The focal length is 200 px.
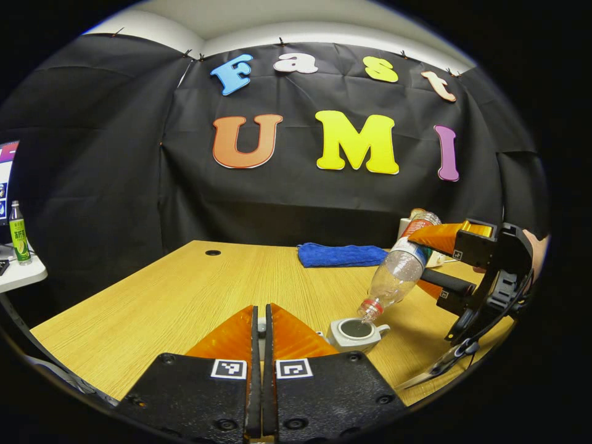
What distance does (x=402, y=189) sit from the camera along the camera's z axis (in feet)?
2.35

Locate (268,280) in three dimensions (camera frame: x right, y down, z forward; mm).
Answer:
(-60, 152, 430)

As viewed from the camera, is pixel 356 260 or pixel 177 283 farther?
pixel 356 260

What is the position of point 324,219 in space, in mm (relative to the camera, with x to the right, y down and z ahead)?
(109, -12, 741)

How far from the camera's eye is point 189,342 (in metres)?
0.18

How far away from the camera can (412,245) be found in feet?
0.68

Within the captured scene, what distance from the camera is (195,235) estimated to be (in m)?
0.77

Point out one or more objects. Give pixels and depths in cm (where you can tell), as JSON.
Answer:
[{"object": "wooden table", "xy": [192, 290], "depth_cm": 32.3}, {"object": "white teapot", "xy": [355, 333], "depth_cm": 18.5}, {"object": "blue towel", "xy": [343, 254], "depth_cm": 60.7}, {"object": "green bottle", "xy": [18, 233]}]

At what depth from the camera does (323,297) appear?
0.37 meters

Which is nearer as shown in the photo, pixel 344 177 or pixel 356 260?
pixel 356 260

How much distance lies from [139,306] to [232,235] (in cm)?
55.3

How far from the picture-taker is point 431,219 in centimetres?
22.7

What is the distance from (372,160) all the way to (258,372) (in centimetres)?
80.9

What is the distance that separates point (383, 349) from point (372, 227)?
597 millimetres

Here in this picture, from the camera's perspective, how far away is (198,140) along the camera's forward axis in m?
0.73

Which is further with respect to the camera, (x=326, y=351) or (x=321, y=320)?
(x=321, y=320)

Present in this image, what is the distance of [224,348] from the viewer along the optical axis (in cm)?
7.7

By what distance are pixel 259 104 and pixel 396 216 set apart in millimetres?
796
